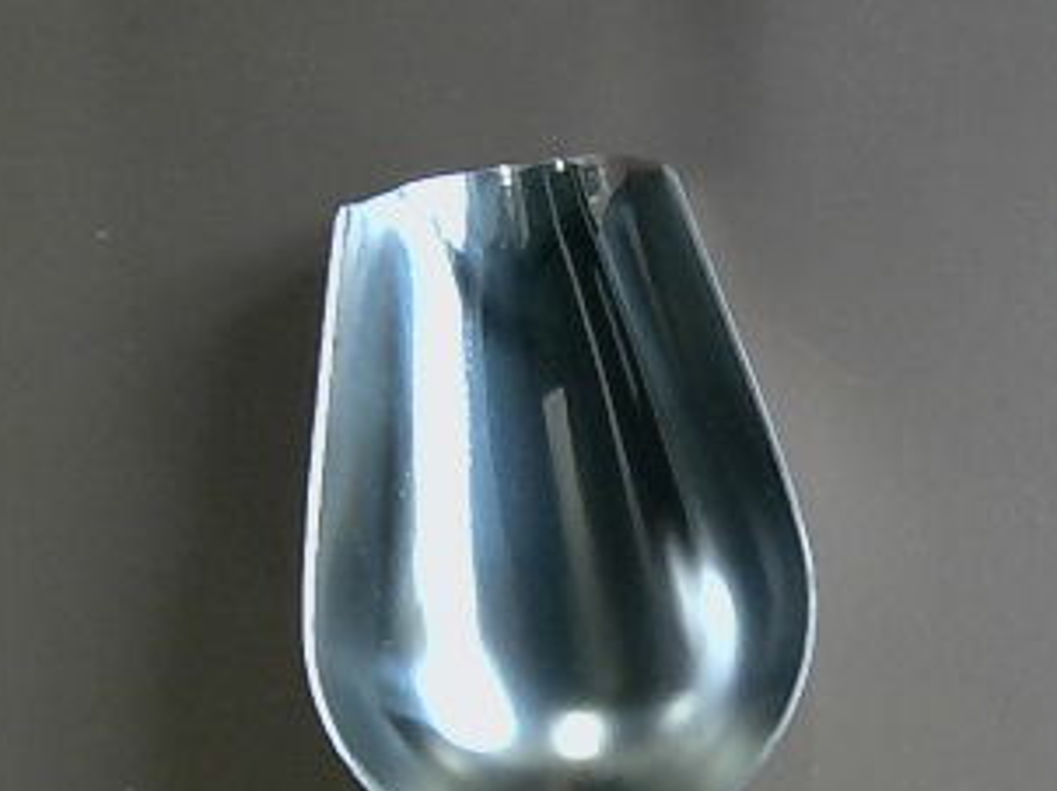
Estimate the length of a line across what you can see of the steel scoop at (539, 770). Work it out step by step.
Real size: about 7.4 cm
Opposite edges: (351, 770), (754, 770)
Apparent size = 754 - 351 = 403 px
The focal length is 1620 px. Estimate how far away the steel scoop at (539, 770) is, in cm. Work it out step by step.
Distance from the camera = focal length * real size / apparent size = 1620 * 7.4 / 403 = 29.7 cm
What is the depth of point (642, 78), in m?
0.343
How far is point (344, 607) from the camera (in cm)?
30.6
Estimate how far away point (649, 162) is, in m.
0.332
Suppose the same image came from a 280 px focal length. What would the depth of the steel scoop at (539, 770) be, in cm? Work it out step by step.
Distance from the camera = focal length * real size / apparent size = 280 * 7.4 / 403 = 5.1 cm
